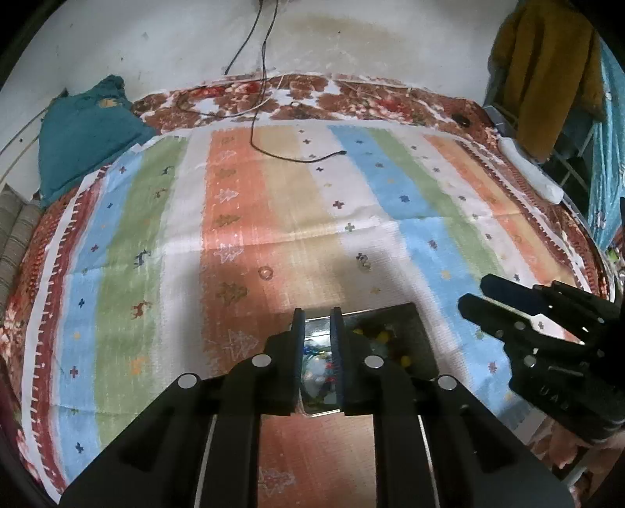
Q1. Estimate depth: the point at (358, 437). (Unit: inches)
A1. It's about 8.0 in away.

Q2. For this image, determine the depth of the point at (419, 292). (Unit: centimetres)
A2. Estimated at 32.2 cm.

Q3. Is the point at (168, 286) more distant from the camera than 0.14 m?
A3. Yes.

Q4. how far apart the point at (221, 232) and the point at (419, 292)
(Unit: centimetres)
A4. Roughly 30.5 cm in a straight line.

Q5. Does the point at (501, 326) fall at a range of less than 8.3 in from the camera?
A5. Yes.

